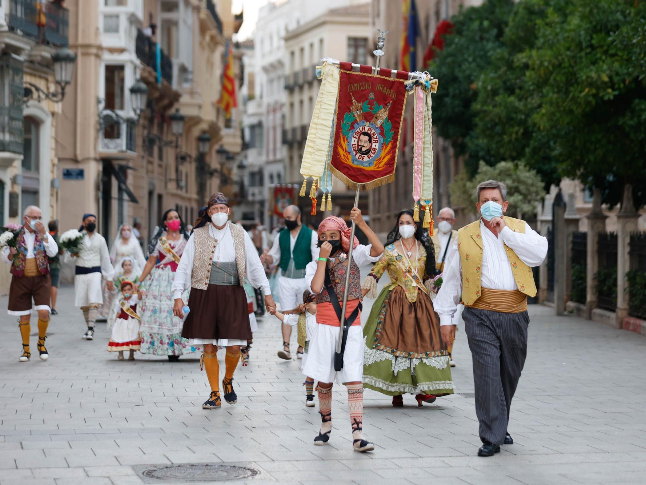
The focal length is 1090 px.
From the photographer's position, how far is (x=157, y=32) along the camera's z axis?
143 feet

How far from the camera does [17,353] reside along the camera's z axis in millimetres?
13800

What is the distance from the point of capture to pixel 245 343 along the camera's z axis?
9.91m

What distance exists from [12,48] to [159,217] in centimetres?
2094

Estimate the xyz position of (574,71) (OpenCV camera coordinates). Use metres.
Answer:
(4.29, -2.92, 18.54)

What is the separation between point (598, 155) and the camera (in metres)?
18.9

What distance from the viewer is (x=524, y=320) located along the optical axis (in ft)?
25.2

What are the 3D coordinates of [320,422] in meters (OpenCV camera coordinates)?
(-0.02, 1.46, 8.84)

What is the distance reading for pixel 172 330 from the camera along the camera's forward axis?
13.1 metres

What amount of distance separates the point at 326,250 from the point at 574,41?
12.3 metres

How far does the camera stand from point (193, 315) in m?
9.74

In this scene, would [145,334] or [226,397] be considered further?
[145,334]

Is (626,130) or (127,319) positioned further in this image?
(626,130)

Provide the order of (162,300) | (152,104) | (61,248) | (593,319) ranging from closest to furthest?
(162,300)
(61,248)
(593,319)
(152,104)

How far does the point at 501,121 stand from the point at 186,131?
92.3ft

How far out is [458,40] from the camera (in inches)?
1273

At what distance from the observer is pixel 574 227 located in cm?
2183

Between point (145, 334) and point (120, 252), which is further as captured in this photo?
point (120, 252)

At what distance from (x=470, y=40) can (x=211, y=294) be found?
2402cm

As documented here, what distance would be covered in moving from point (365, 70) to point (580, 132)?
1157 centimetres

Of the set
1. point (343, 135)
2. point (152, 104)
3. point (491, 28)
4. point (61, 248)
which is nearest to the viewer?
point (343, 135)

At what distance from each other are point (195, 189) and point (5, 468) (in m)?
49.6

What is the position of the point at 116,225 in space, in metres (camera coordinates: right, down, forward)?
(-6.89, -0.57, 36.53)
